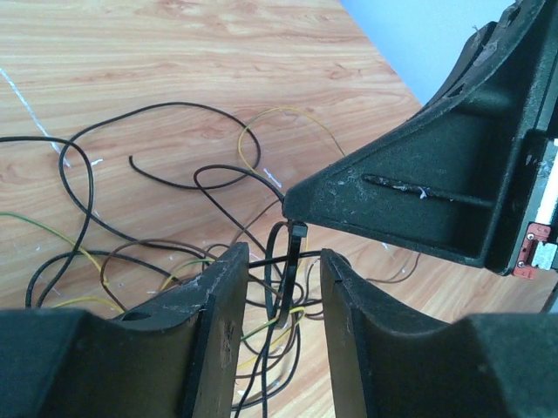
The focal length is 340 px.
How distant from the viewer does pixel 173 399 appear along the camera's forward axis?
0.06m

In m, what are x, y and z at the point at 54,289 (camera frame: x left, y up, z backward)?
(0.146, -0.049, -0.214)

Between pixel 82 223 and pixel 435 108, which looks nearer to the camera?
pixel 435 108

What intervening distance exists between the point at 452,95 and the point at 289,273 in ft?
0.34

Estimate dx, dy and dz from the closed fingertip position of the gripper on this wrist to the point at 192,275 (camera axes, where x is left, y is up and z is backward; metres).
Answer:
(0.069, -0.030, -0.110)

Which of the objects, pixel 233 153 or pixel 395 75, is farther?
pixel 395 75

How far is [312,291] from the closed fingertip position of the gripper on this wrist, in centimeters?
16.1

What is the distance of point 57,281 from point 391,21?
27.55 inches

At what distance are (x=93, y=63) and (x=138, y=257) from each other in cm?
19.9

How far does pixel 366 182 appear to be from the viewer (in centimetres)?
13.8

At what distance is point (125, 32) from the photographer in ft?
1.16

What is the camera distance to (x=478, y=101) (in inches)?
4.92

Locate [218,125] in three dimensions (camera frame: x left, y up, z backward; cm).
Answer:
(6.7, 8.8, -34.7)

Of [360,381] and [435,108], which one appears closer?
[360,381]

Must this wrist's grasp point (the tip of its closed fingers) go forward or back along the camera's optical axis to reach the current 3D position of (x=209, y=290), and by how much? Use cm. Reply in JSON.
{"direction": "back", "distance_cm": 5.6}

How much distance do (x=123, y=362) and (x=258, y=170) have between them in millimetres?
303

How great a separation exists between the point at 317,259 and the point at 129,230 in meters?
0.16

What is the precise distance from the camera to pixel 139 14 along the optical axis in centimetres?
37.7

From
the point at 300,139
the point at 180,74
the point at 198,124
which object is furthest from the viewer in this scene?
the point at 300,139

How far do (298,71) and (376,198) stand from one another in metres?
0.37

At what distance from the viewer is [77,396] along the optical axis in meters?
0.04

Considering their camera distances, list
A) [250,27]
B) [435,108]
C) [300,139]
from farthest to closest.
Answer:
[250,27] → [300,139] → [435,108]

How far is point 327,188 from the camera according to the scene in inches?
5.50

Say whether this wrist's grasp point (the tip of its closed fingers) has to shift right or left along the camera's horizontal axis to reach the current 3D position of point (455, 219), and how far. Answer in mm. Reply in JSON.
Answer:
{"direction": "right", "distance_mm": 70}

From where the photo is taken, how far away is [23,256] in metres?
0.21

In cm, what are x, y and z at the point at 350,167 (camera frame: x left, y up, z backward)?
(-2.7, 1.8, -13.8)

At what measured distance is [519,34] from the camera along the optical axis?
116mm
